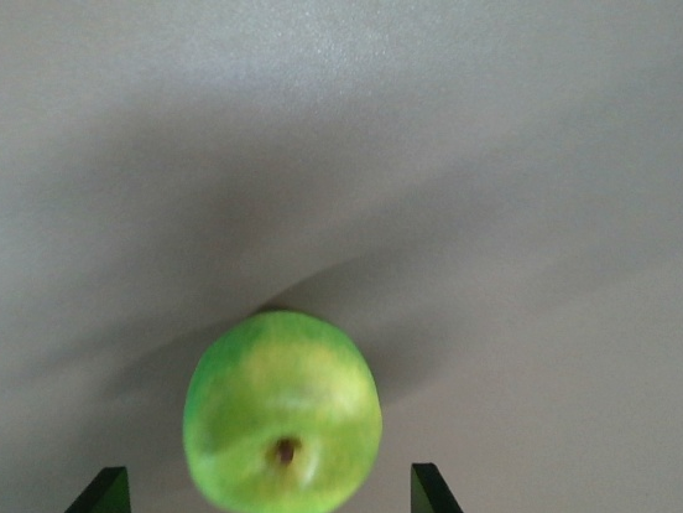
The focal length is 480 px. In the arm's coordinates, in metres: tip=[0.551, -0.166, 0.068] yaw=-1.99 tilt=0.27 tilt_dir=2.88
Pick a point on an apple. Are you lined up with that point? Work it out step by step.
Apple: at (281, 416)
Going straight down, the gripper lands at: (270, 456)
Offset right in the picture ~ 0.005 m
Offset up in the picture ~ 0.016 m
Picture right, in the arm's axes = (cos(yaw), sin(yaw)) = (cos(-1.99), sin(-1.99)) = (-0.407, -0.913)
Picture up, in the arm's axes = (-sin(yaw), cos(yaw)) = (0.913, -0.407)
Move = offset right * picture right + offset up * picture up = 0.005 * (-0.407, -0.913) + 0.016 * (0.913, -0.407) = (0.013, -0.011) m
Target = tip + move = (0.551, -0.166) + (0.013, -0.011) = (0.564, -0.177) m
Length of the move = sqrt(0.013**2 + (-0.011)**2) = 0.017 m
Lined up (within 0.02 m)? 0.017 < 0.02, so yes
